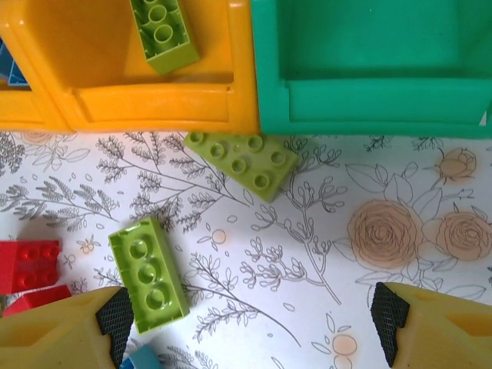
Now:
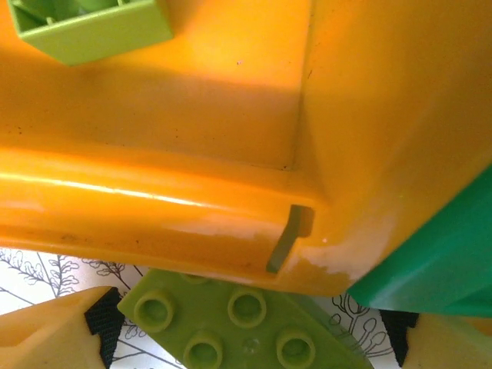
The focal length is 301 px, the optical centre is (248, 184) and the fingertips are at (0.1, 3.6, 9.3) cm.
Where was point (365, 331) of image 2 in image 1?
[303, 158]
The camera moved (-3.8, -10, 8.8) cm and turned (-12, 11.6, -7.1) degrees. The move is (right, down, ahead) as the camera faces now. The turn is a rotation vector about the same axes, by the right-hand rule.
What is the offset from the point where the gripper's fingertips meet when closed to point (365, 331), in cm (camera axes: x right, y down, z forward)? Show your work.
Same point in image 1: (303, 158)
Lens distortion: small
Corrected for the turn = (303, 158) rotated by (12, -11.6, 7.1) degrees = (249, 97)
Shift in y = 97 − 331 = -234 px
Pixels from centre = 97 − 184 = -87 px
Depth = (focal length × move down − pixels from centre × move ahead) / shift = (301 × (-10) − (-87) × 8.8) / (-234) = (-3010 − (-765.6)) / (-234) = -2244.4 / (-234) = 9.6 cm
Right of the camera = (x − centre x) × depth / focal length = (365 − 248) × 9.6 / 301 = 3.7 cm
Down from the camera = (y − centre y) × depth / focal length = (331 − 184) × 9.6 / 301 = 4.7 cm
From the fingertips = (right, down, depth) − fingertips = (3.7, 4.7, 9.6) − (0.1, 3.6, 9.3) = (3.6, 1.1, 0.3) cm
Between the fingers? maybe
